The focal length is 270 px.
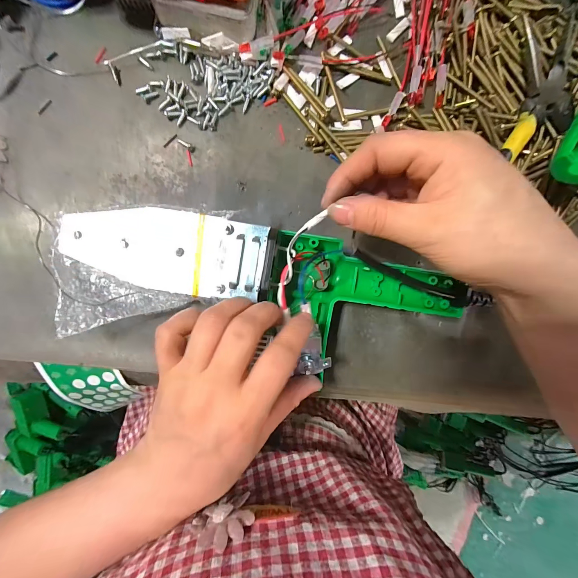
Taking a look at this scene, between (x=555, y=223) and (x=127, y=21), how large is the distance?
32.1 centimetres

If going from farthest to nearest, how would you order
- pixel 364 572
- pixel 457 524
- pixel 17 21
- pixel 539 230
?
pixel 457 524 → pixel 17 21 → pixel 364 572 → pixel 539 230

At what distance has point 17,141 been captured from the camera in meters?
0.212

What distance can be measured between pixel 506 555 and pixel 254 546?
61.60 inches

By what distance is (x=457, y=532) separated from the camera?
103.6 cm

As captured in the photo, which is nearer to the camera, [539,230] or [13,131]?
[539,230]

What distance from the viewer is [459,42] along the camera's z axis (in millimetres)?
217

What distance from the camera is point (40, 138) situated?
213 mm

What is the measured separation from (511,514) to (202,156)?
1649mm

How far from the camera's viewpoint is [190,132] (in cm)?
21.9

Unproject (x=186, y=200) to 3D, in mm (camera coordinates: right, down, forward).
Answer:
(-83, -72, 220)

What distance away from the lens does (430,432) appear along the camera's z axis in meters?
0.864

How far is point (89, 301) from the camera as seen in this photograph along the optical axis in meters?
0.199

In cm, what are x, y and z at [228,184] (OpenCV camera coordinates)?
(-5.0, -8.6, 22.3)

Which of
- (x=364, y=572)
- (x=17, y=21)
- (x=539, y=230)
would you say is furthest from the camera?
(x=17, y=21)

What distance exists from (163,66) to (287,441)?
0.348 m

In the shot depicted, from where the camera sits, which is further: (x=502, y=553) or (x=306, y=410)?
(x=502, y=553)

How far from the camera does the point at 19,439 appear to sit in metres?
0.716

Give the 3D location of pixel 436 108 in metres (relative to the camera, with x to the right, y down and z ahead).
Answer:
(0.125, -0.153, 0.230)

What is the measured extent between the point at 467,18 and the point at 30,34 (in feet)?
1.119

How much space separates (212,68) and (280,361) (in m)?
0.232

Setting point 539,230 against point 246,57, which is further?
point 246,57

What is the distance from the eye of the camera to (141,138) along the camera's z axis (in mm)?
218
